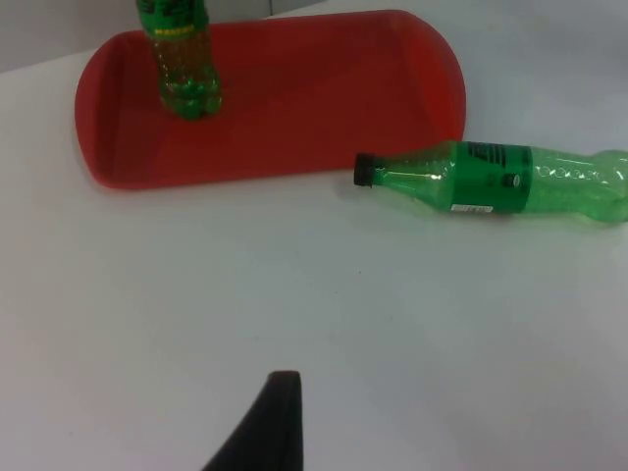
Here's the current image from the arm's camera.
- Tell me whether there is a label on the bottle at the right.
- Yes, the bottle at the right has a label.
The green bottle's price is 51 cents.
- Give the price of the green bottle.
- 51 cents
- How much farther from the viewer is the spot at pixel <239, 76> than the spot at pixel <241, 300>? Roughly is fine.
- 186 mm.
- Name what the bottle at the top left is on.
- The bottle at the top left is on a red tray.
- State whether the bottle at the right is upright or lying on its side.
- Lying on its side
